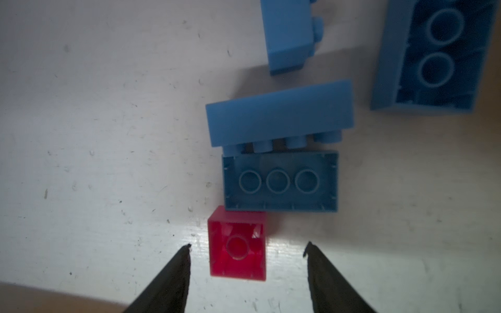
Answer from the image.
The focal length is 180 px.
How far to the side of the end effector does the pink lego at (237,246) lie in m? left: 0.006
